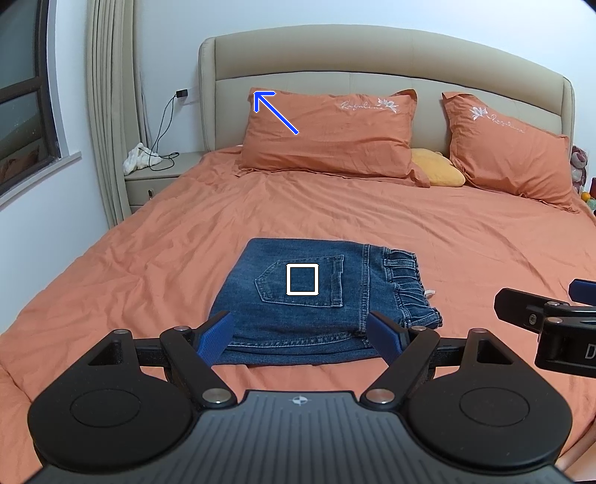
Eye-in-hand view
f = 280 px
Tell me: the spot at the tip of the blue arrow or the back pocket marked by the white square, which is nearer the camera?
back pocket marked by the white square
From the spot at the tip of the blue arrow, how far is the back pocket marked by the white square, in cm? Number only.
94
